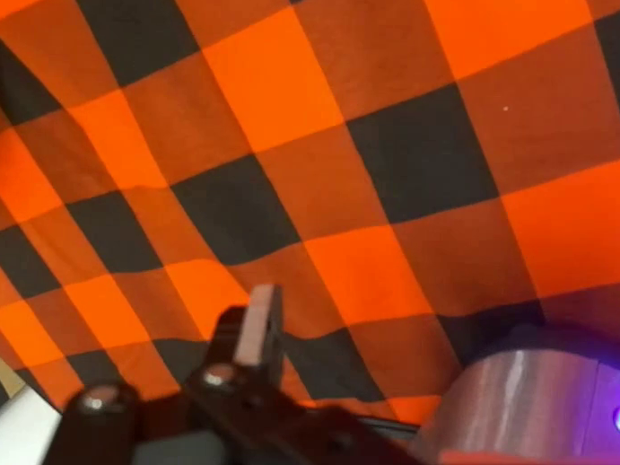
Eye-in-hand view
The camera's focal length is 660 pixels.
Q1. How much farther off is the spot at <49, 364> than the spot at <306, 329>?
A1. 11.7 cm

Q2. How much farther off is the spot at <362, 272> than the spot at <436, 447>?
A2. 3.4 cm

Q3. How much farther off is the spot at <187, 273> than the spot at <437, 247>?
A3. 6.7 cm

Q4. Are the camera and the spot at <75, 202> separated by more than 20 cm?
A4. yes

